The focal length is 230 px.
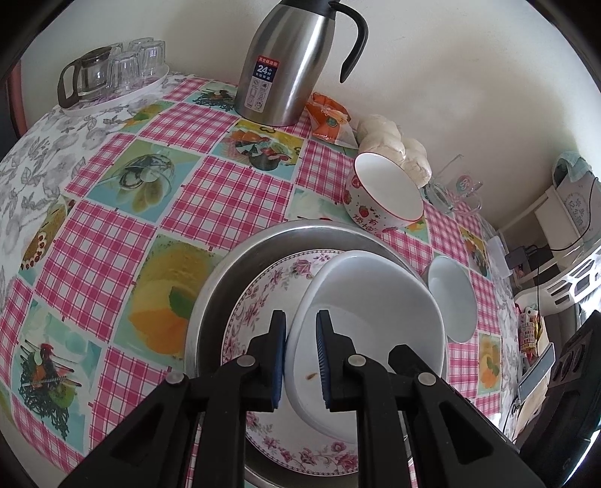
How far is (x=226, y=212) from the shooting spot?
9.38 inches

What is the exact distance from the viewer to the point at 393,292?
15.7 centimetres

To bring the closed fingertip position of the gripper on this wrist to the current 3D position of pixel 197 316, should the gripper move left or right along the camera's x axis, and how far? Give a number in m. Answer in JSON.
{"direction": "left", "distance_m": 0.061}

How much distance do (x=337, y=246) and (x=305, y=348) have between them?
92mm

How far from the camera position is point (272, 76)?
260mm

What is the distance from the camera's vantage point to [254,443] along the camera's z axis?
0.331ft

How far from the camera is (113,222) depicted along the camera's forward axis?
0.597 ft

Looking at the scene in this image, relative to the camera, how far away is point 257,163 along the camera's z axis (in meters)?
0.286

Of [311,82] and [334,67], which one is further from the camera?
[334,67]

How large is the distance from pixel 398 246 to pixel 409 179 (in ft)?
0.326

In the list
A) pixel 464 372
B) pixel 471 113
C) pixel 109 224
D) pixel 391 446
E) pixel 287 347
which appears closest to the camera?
pixel 391 446

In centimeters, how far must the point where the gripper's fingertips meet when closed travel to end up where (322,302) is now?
4.7

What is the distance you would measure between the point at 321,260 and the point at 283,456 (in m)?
0.153

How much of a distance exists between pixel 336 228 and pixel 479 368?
352mm

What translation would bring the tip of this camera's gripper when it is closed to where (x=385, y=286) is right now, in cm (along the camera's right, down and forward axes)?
(6.2, -1.5, 2.6)

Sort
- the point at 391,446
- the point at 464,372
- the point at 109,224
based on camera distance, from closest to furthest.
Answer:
the point at 391,446, the point at 109,224, the point at 464,372

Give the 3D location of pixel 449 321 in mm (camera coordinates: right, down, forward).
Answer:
(196, 83, 247)

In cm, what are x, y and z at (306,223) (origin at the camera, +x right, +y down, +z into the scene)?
(0.6, -2.9, 19.3)

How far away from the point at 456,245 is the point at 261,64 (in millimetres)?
467

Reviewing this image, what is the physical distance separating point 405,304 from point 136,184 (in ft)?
0.984

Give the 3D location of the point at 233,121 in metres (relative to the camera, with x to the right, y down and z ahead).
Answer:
(-0.108, -0.225, 0.319)

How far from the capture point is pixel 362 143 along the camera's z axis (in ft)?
1.132

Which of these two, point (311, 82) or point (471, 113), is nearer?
point (311, 82)

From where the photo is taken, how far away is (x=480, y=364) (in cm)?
27.4

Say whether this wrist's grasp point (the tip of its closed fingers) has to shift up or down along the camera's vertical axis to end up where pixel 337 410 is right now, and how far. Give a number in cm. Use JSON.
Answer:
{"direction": "down", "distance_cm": 1.7}

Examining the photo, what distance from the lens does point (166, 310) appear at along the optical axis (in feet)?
0.565
